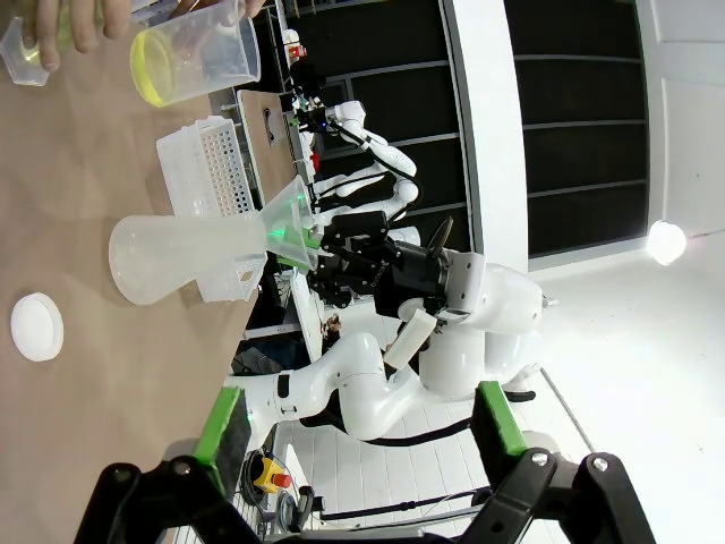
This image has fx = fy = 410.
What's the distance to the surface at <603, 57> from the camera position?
Approximately 3.87 m.
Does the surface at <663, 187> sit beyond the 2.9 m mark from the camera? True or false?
true
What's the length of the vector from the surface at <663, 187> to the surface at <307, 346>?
5.10 m
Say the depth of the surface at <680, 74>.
Depth: 3.29 m.
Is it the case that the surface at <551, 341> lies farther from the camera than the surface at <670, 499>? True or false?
true
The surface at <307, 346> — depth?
Its depth is about 2.11 m.
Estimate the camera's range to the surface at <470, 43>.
It's roughly 3.69 m from the lens.
